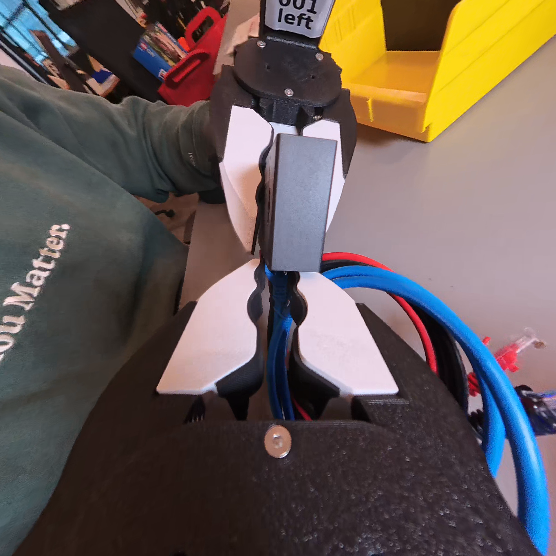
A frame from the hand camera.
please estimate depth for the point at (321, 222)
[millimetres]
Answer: approximately 99 mm
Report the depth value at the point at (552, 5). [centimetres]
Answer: approximately 19.8 cm
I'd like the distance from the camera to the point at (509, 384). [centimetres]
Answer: approximately 9.0 cm
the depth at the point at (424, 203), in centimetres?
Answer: approximately 20.9 cm
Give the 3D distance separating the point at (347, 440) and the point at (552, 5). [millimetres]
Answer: approximately 374 mm
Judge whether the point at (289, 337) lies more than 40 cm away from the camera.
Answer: no
